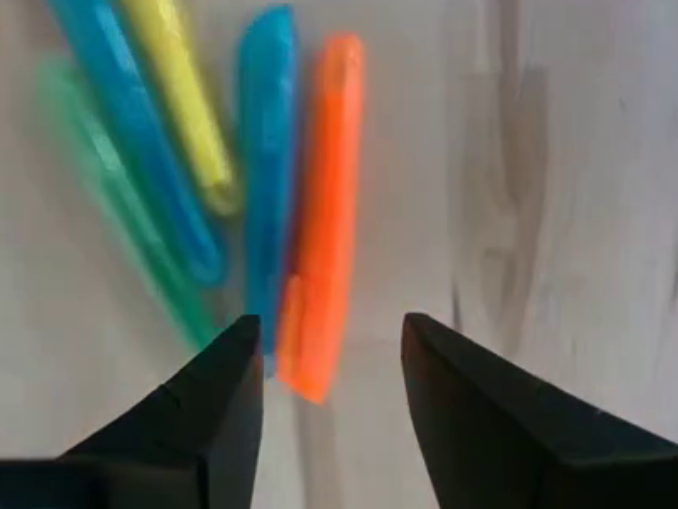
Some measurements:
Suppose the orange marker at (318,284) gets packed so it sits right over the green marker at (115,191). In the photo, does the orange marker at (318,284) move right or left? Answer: left
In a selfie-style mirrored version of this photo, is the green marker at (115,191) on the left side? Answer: no
